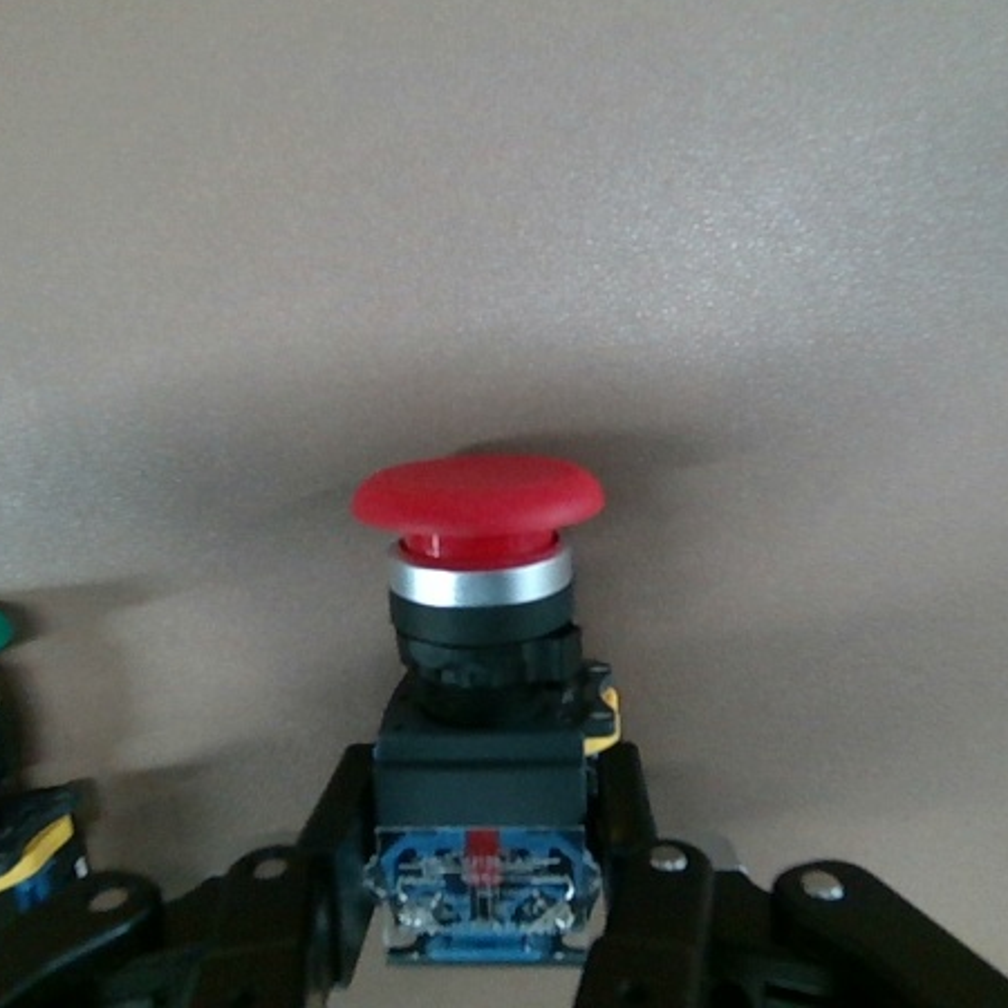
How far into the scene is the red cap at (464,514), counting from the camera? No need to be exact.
~0.13 m
